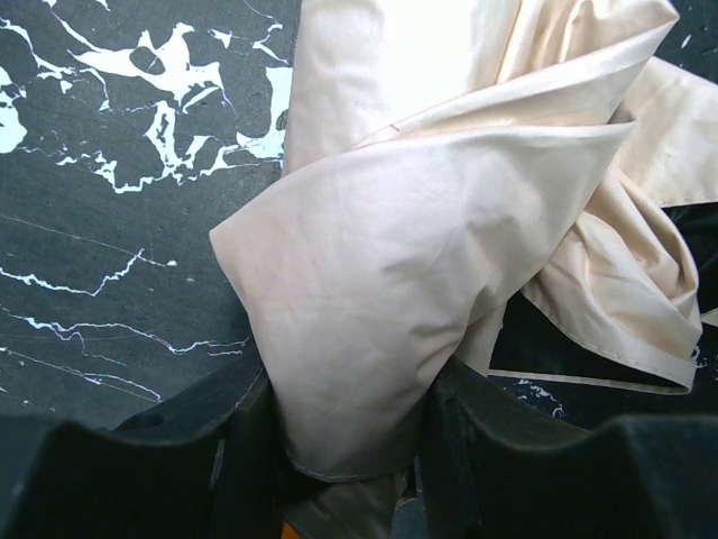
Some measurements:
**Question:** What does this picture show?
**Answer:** A dark gripper is holding a bunched piece of smooth cream-coloured fabric over a black surface with white marble-like veins.

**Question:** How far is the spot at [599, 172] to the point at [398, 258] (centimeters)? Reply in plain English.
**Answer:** Best guess: 5.3 centimetres.

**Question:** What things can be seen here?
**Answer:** A cream-coloured cloth, two dark gripper fingers, and a black surface with white veins.

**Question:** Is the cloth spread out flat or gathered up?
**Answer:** It is gathered up, with loose folds and creases.

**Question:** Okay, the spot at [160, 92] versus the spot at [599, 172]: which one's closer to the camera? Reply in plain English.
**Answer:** The spot at [599, 172] is closer to the camera.

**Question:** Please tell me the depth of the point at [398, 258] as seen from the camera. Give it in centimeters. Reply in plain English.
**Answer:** 8.9 centimetres or so.

